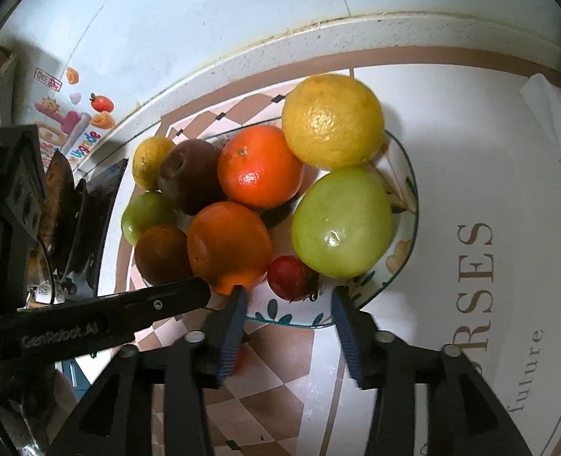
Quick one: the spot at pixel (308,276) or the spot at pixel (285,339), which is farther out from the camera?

The spot at pixel (285,339).

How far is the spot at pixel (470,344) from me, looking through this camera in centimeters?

Around 9.9cm.

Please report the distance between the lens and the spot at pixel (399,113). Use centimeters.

Around 16.4cm.

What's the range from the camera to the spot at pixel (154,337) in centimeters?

Around 22.1cm.

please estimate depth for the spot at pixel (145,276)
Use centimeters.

Around 17.1cm.

